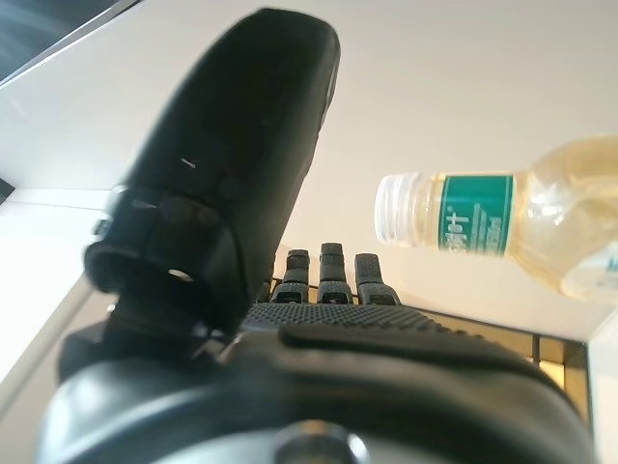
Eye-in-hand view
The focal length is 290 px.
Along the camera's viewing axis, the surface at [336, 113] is 273 millimetres out.
